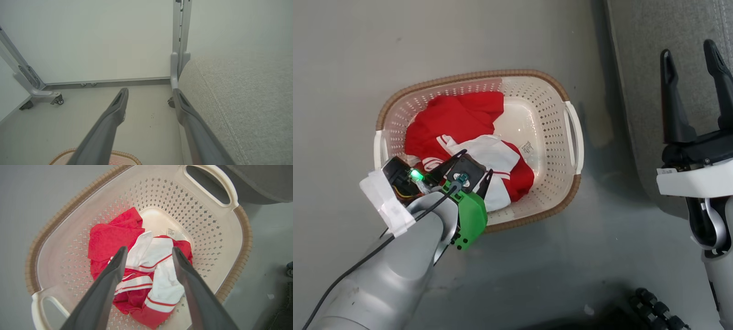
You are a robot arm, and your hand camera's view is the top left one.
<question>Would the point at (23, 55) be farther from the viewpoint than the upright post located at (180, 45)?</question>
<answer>yes</answer>
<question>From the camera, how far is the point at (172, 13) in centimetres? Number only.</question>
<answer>52.8</answer>
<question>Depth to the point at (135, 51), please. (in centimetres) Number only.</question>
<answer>65.5</answer>
